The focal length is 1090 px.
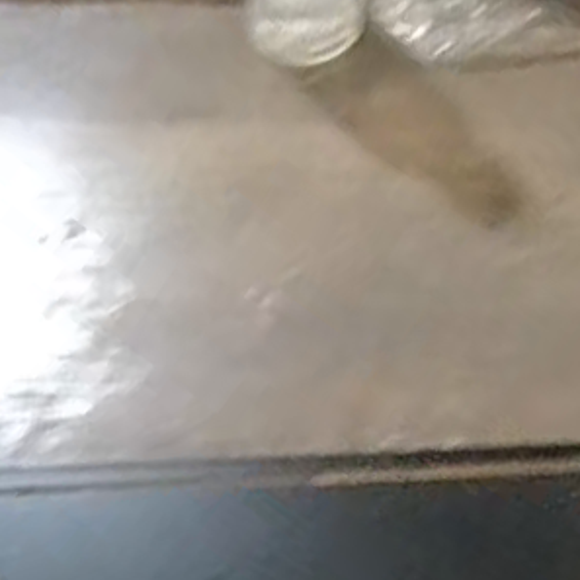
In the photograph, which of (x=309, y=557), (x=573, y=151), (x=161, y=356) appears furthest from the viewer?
(x=573, y=151)

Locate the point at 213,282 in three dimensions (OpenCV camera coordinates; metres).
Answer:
(-0.040, -0.004, 0.576)

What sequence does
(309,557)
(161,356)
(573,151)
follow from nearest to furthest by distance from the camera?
1. (309,557)
2. (161,356)
3. (573,151)

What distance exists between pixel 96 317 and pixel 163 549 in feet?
0.468

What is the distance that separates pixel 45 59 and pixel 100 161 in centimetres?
9.8

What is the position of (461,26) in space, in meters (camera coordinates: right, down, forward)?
(0.105, -0.160, 0.670)

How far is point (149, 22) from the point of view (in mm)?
717

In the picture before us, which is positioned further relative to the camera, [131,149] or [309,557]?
[131,149]

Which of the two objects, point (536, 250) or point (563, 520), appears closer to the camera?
point (563, 520)

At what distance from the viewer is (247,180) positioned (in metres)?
0.621

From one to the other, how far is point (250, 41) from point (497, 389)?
11.10 inches

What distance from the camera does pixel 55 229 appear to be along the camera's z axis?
0.608 m

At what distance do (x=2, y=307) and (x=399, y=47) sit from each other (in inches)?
11.21

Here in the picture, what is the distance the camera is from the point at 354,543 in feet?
1.574

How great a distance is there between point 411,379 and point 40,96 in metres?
0.297

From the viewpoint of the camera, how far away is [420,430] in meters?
0.519

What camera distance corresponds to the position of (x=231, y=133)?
64.6 centimetres

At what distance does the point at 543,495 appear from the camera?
0.489 meters

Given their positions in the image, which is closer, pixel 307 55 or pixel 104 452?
pixel 104 452

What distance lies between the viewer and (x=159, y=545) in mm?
480

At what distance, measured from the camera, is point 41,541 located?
19.15 inches

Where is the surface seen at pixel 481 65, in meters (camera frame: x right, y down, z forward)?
(0.116, -0.135, 0.663)

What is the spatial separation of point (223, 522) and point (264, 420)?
5.8cm
